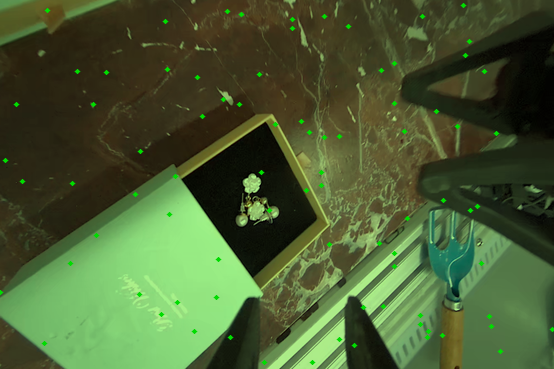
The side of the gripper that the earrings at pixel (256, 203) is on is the left.
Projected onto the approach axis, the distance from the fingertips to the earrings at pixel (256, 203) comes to 9.0 cm.
